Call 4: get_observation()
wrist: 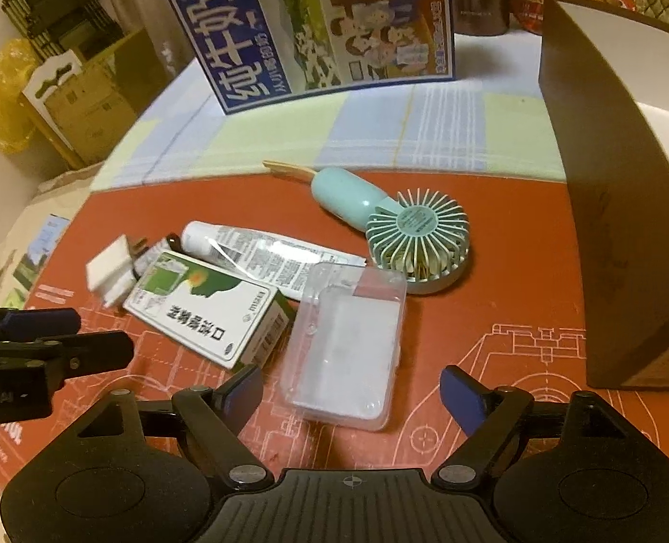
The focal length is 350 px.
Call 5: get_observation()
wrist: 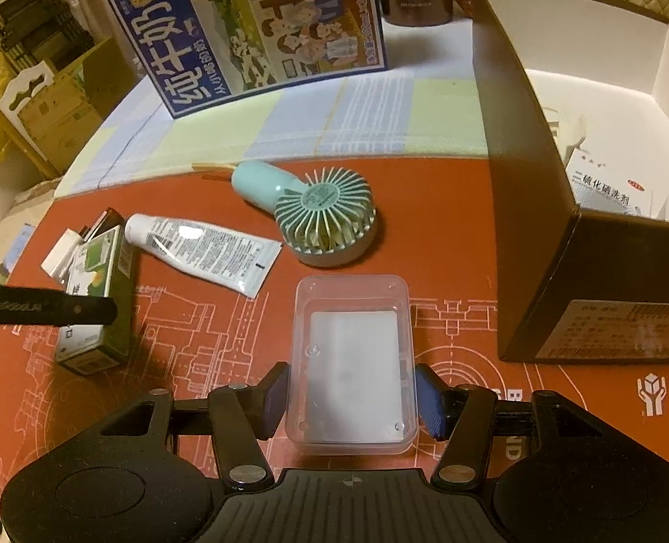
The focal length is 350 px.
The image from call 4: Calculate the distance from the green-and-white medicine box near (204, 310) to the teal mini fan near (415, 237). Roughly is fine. around 13cm
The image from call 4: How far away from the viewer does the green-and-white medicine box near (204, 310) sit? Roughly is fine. around 21cm
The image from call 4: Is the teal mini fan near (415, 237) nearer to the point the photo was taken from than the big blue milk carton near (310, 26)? yes
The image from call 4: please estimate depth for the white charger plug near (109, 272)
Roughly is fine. around 26cm
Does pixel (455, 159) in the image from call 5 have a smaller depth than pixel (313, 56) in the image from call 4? yes
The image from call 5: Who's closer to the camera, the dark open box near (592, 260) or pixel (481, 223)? the dark open box near (592, 260)
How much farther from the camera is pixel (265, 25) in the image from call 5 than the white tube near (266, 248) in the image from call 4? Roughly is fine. 6cm
